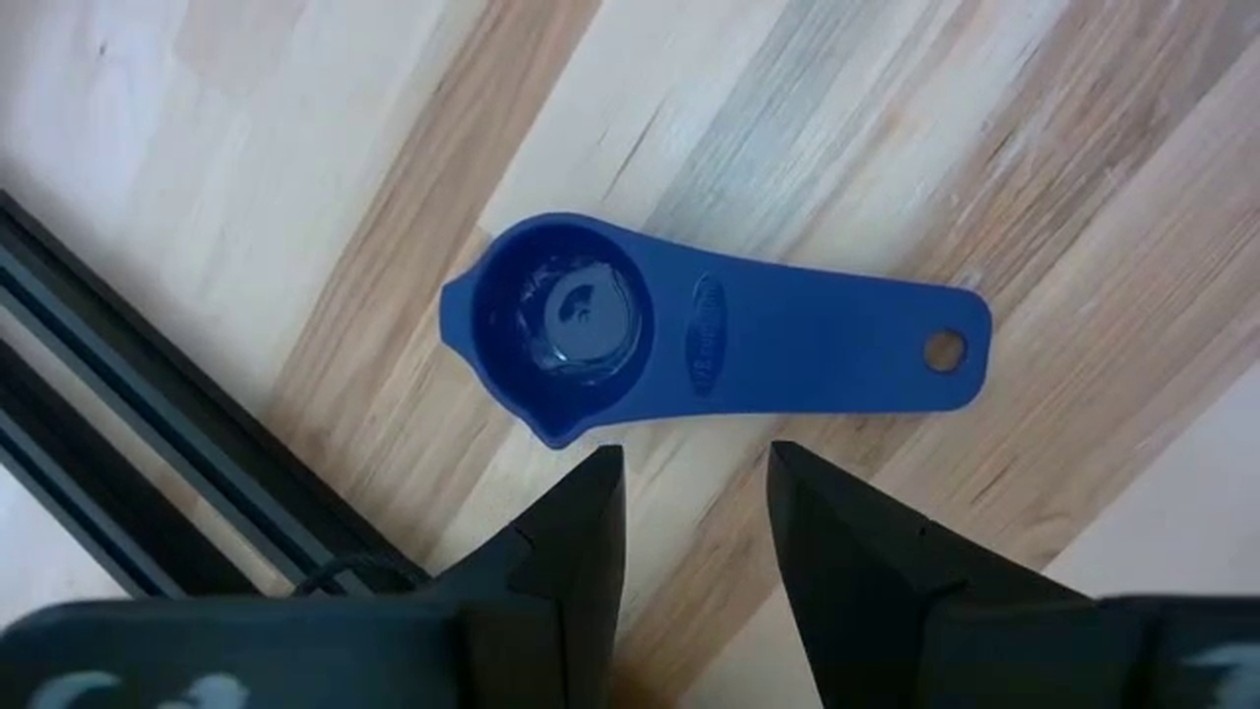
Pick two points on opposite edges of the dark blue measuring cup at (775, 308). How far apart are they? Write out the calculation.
True size ~ 12.8 cm
Edge pixels: (446, 340), (965, 291)
Size in pixels = sqrt((965 - 446)**2 + (340 - 291)**2) = 521 px
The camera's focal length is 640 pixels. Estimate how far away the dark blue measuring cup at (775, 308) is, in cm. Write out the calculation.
Depth = focal length * true size / size in pixels = 640 * 12.8 / 521 = 15.7 cm
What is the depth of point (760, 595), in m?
0.174
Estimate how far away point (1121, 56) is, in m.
0.137
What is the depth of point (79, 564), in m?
0.257
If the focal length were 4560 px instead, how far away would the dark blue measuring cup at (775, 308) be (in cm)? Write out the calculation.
Depth = focal length * true size / size in pixels = 4560 * 12.8 / 521 = 112.0 cm
